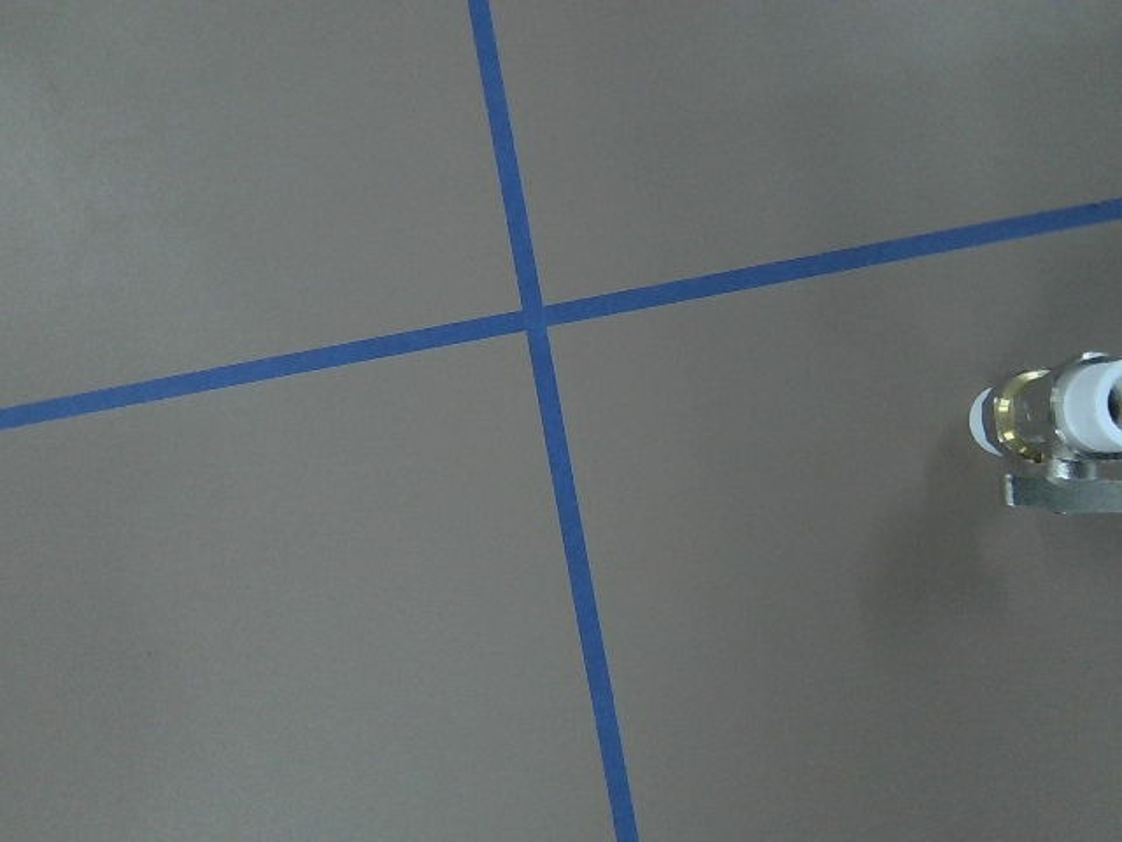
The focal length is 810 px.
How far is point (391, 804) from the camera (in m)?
0.38
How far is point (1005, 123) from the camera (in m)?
0.38
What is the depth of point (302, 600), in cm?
38.5
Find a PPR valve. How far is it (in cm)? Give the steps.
Location: (1054, 420)
Edges: (1045, 369), (1045, 507)
Apparent span = 507 − 369 = 138 px
True span ≈ 5.6 cm
Distance from the camera = focal length × true span ÷ apparent span = 810 × 5.6 ÷ 138 = 32.9 cm
